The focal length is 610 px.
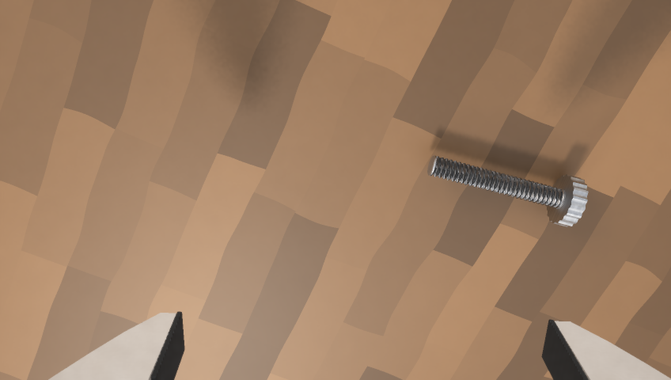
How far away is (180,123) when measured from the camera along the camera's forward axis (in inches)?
6.72

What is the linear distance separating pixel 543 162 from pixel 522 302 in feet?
0.15

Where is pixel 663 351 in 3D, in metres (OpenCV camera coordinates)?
(0.109, 0.053, 0.203)

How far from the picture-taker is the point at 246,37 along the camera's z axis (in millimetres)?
163

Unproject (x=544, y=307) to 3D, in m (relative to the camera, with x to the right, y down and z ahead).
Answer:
(0.067, 0.037, 0.196)

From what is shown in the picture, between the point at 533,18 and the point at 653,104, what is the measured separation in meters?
0.04

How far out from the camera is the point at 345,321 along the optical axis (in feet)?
0.64

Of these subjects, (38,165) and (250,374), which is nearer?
(38,165)

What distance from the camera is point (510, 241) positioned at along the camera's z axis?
0.613 ft

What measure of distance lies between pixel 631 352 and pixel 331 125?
0.13m

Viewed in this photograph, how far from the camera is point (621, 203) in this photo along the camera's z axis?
0.18 meters

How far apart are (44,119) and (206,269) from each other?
63mm

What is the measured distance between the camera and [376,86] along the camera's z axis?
0.17 meters

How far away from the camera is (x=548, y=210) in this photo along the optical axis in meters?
0.18

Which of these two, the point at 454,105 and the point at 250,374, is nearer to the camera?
the point at 454,105

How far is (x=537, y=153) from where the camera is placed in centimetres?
17.7
